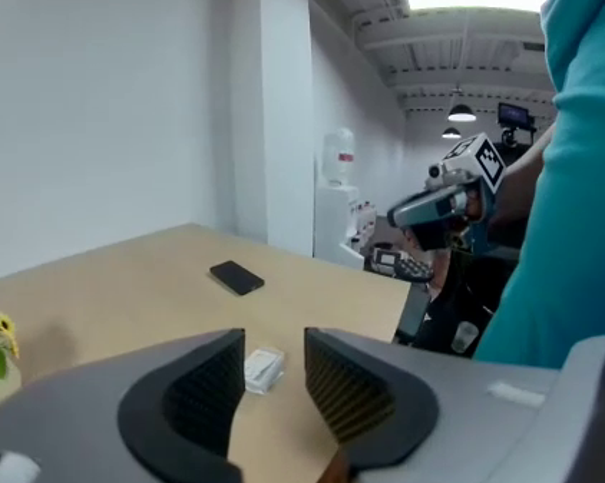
Depth to pixel [318, 42], please.
It's roughly 1.62 metres from the lens.

pixel [321, 257] vs pixel [297, 281], which is further away
Pixel [321, 257] is the more distant one.

Please compare pixel [357, 152] and pixel [382, 231] and say which is nearer to the camera.
Looks like pixel [357, 152].

how far behind pixel [138, 316], depth-wise, is pixel [323, 235]?
About 1.45 metres further away.

Kindly provide the distance between pixel [357, 152] and pixel [323, 235].
Straight line: 1.63 metres.

How much is the distance from pixel [318, 42] to pixel [321, 257]?
Somewhere around 2.05 metres.

